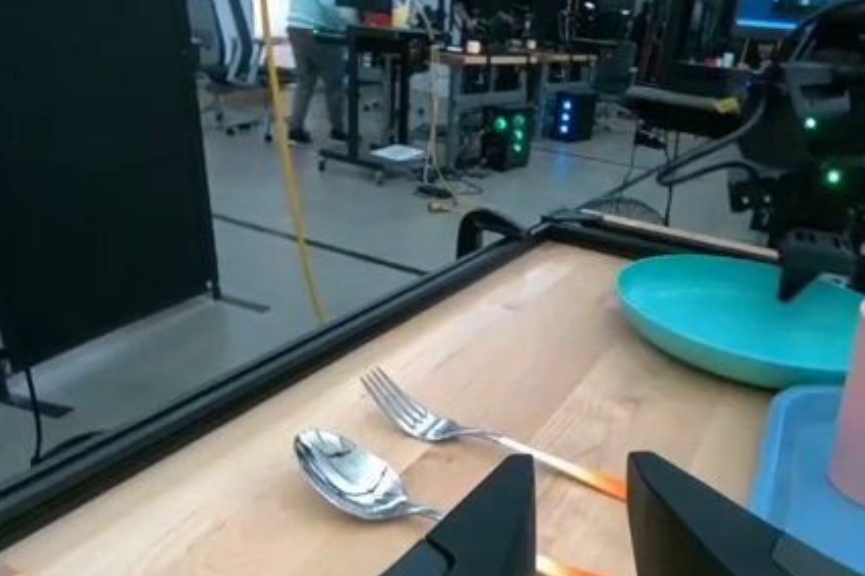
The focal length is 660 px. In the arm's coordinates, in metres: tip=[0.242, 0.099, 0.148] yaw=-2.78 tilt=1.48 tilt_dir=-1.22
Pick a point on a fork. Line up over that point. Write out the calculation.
Fork: pixel (424, 424)
Where the gripper would land: below the picture
Error right in the picture ≈ -0.050 m
Error up in the picture ≈ 0.261 m
Picture right, in the arm's axes = (cos(yaw), sin(yaw)) = (cos(-2.78), sin(-2.78)) = (-0.935, -0.354)
Picture up, in the arm's axes = (-sin(yaw), cos(yaw)) = (0.354, -0.935)
Move = error right × picture right + error up × picture up = -0.050 × (-0.935, -0.354) + 0.261 × (0.354, -0.935) = (0.139, -0.226) m
New position = tip + move = (0.242, 0.099) + (0.139, -0.226) = (0.381, -0.127) m
Length of the move = √(0.139² + (-0.226)²) = 0.265 m
Lined up already (within 0.02 m)? 0.265 ≥ 0.02, so no
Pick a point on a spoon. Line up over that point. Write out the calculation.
Spoon: pixel (357, 483)
Where the gripper would land: below the picture
Error right in the picture ≈ -0.074 m
Error up in the picture ≈ 0.182 m
Picture right, in the arm's axes = (cos(yaw), sin(yaw)) = (cos(-2.78), sin(-2.78)) = (-0.935, -0.354)
Picture up, in the arm's axes = (-sin(yaw), cos(yaw)) = (0.354, -0.935)
Move = error right × picture right + error up × picture up = -0.074 × (-0.935, -0.354) + 0.182 × (0.354, -0.935) = (0.134, -0.144) m
New position = tip + move = (0.242, 0.099) + (0.134, -0.144) = (0.376, -0.045) m
Length of the move = √(0.134² + (-0.144)²) = 0.197 m
Lined up already (within 0.02 m)? 0.197 ≥ 0.02, so no
